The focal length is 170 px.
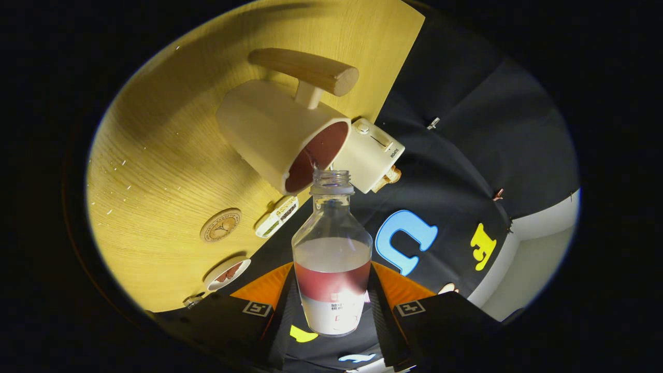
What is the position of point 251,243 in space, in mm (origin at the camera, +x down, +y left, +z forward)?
(156, 228, 398)

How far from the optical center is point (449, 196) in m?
0.866

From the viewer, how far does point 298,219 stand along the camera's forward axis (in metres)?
0.712

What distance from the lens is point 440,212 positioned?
821mm

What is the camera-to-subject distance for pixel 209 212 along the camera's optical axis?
0.193m

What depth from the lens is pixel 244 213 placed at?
0.929ft

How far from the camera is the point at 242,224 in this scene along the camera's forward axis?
0.970 feet

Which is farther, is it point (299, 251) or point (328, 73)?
point (299, 251)

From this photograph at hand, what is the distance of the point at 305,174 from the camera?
14.4cm

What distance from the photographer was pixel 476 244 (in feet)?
2.580

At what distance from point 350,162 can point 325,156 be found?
32.6 centimetres

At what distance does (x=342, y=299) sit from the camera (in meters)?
0.101

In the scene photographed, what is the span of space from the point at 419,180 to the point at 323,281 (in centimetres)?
91.8

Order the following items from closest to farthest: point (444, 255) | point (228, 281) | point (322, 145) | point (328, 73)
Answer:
point (328, 73) < point (322, 145) < point (228, 281) < point (444, 255)

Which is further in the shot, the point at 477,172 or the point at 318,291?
the point at 477,172

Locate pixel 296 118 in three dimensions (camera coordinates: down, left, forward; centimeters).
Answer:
(-5.1, 2.4, 9.1)

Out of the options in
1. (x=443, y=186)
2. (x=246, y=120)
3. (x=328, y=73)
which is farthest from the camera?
(x=443, y=186)

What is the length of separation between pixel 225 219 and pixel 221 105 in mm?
200

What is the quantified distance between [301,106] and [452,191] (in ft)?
3.573

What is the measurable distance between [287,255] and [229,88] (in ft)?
2.290

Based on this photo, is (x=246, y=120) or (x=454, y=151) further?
(x=454, y=151)

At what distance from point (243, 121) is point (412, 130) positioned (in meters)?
1.145

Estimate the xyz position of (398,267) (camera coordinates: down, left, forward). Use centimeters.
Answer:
(40.7, -29.5, 69.9)
